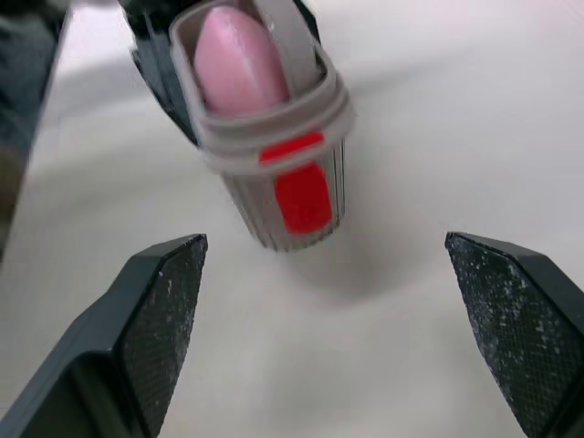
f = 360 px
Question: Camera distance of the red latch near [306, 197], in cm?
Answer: I'd estimate 11.6 cm.

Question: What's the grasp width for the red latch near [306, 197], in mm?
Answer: Probably around 17 mm.

